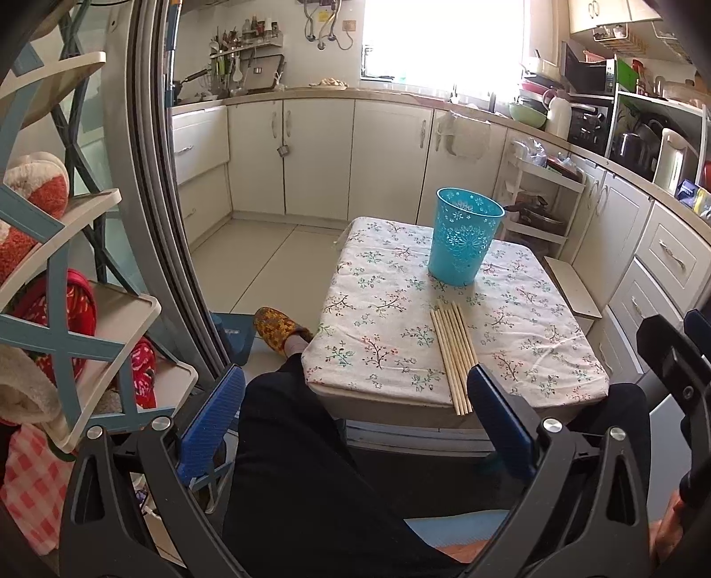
Operator: I'd like to know which is nearer the camera: pixel (514,431) or pixel (205,212). Reply in plain English.
Robot: Pixel (514,431) is the nearer one.
Operator: Calculate the distance from pixel (298,455) to pixel (205,212). Reply in plain English.
Robot: It's about 1411 millimetres.
Operator: please estimate depth for pixel (150,254)
Reply in plain English.
Robot: Looks like 343 millimetres.
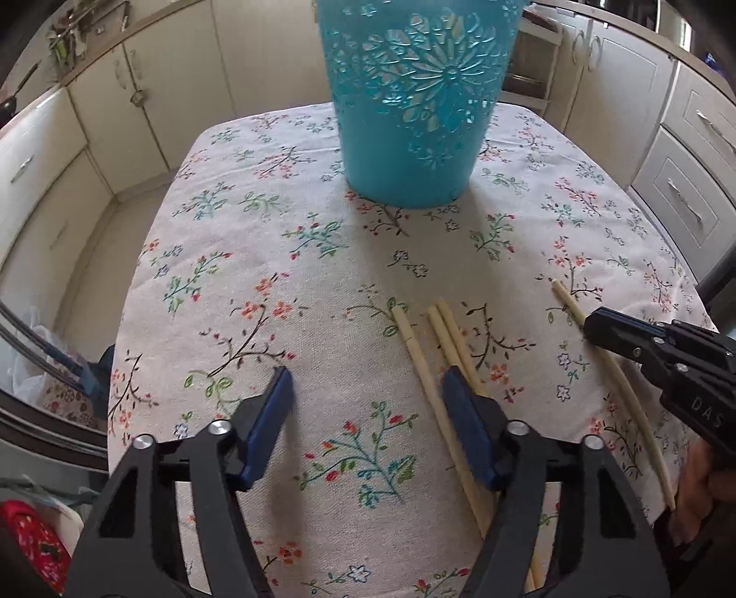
Operator: I'd like to know which is nearer the camera: pixel (277,134) or pixel (439,332). Reply in plain English.
Robot: Pixel (439,332) is the nearer one.
Operator: Calculate the distance from pixel (266,297) to pixel (342,425). Reply in plain English.
Robot: It's about 79 millimetres.
Operator: please estimate depth for pixel (536,398)
Reply in plain English.
Robot: Looks like 114 millimetres.
